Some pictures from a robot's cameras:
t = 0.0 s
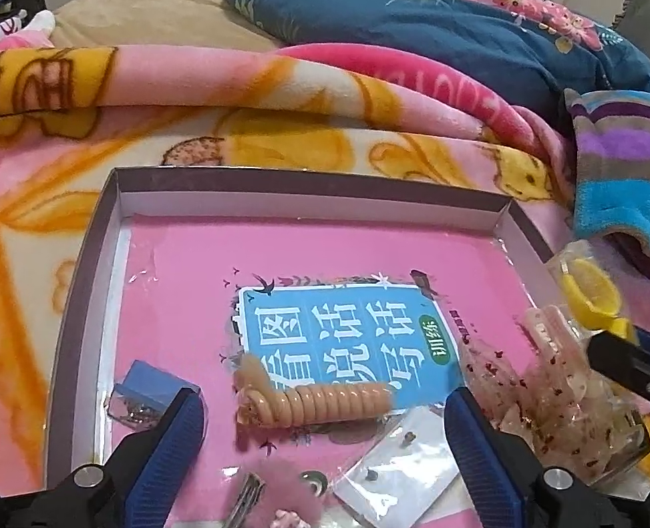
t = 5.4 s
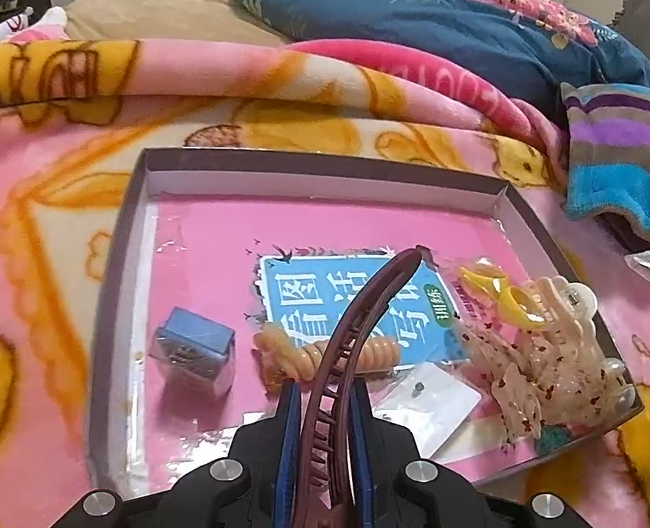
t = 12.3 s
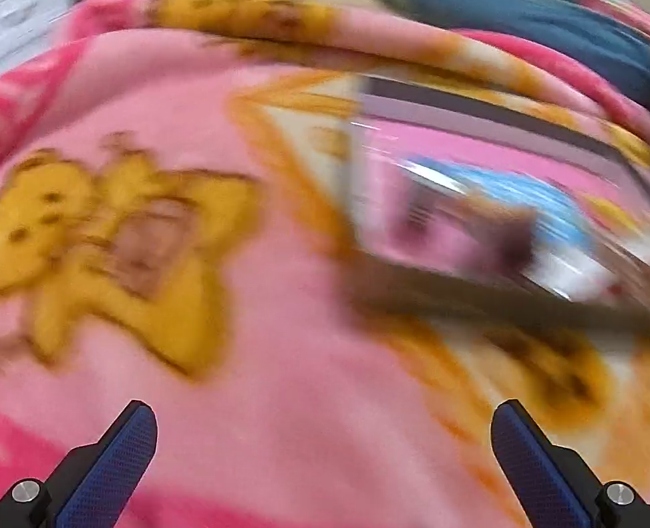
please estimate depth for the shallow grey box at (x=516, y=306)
The camera is 205 millimeters from the shallow grey box at (x=516, y=306).
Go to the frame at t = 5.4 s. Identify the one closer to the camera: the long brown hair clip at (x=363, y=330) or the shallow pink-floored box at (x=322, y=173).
It looks like the long brown hair clip is nearer.
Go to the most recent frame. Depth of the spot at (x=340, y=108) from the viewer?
Somewhere near 367 millimeters.
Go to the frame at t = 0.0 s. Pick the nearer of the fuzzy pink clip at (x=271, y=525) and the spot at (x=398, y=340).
The fuzzy pink clip at (x=271, y=525) is nearer the lens.
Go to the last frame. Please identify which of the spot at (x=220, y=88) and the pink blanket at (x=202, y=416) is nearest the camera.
It's the pink blanket at (x=202, y=416).
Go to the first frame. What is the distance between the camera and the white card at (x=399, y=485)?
Approximately 164 millimeters.
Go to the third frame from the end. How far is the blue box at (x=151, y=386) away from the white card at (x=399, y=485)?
~116 millimeters
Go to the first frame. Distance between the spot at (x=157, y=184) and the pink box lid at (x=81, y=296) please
That's roughly 98 millimeters.
